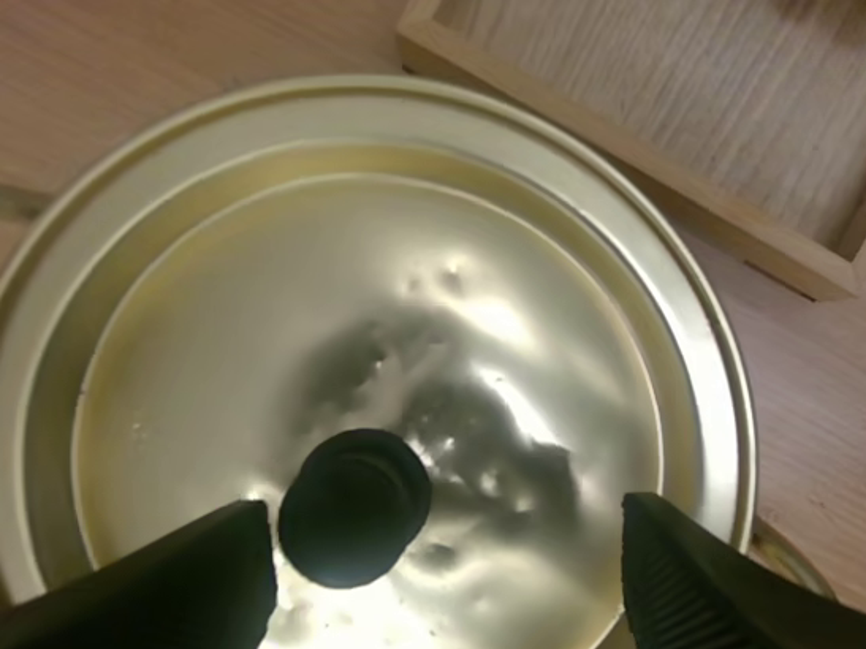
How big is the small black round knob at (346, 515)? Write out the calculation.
Physical size: about 3.2 cm
Edge pixels: (302, 575), (403, 441)
Size in pixels = sqrt((403 - 302)^2 + (575 - 441)^2) = 168 px
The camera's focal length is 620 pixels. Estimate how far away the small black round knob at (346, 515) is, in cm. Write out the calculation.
Distance = focal length * physical size / size in pixels = 620 * 3.2 / 168 = 11.8 cm
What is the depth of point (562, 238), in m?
0.135
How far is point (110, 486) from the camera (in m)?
0.135
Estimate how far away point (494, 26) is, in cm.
18.9
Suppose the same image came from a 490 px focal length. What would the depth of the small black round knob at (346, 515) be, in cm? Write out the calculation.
Distance = focal length * physical size / size in pixels = 490 * 3.2 / 168 = 9.3 cm
